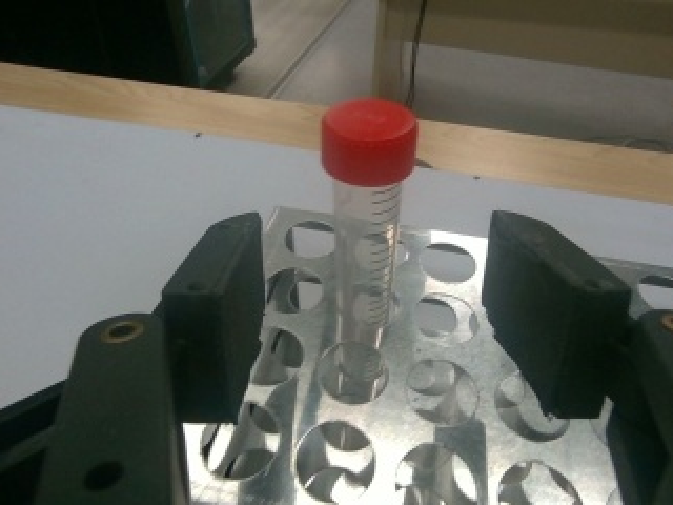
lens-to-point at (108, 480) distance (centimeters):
5
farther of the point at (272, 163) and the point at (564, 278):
point at (272, 163)
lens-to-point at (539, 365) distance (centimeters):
8
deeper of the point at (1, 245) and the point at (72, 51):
point at (72, 51)
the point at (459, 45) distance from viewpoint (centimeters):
131
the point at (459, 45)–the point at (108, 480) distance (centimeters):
146
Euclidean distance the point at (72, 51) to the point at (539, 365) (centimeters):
152
